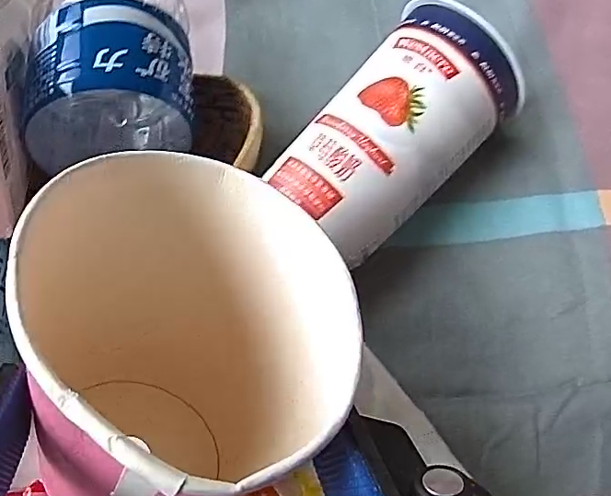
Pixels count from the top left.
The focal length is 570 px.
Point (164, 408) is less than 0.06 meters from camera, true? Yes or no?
No
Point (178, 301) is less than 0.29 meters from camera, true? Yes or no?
Yes
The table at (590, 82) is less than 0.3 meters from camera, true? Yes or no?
Yes
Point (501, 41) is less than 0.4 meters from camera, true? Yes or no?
Yes
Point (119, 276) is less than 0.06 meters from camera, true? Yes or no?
No
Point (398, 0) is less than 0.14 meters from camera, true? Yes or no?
No
